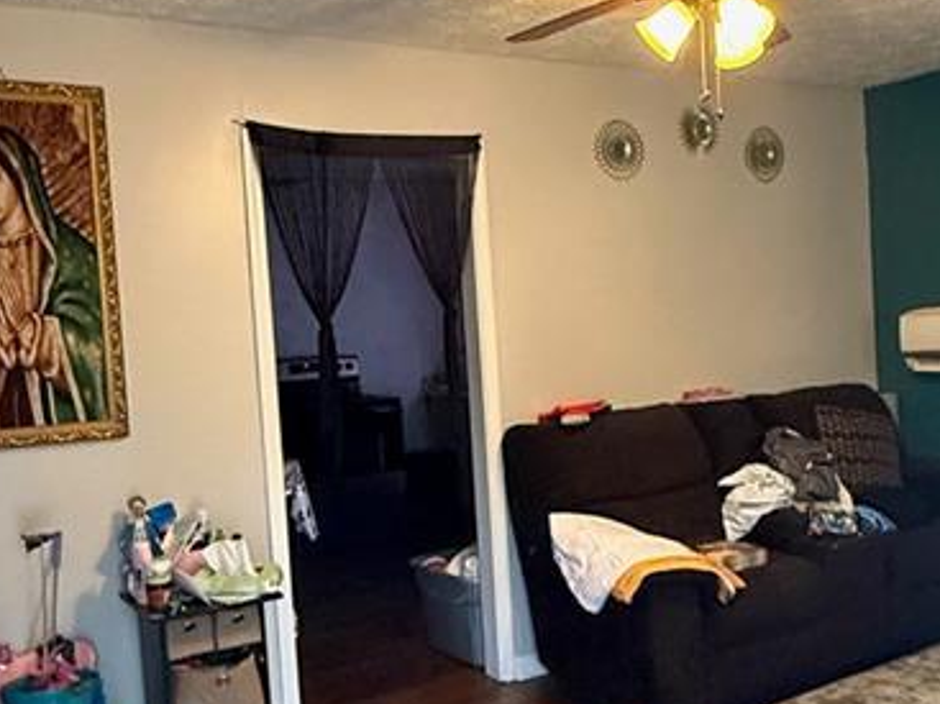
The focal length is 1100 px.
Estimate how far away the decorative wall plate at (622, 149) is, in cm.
480.5
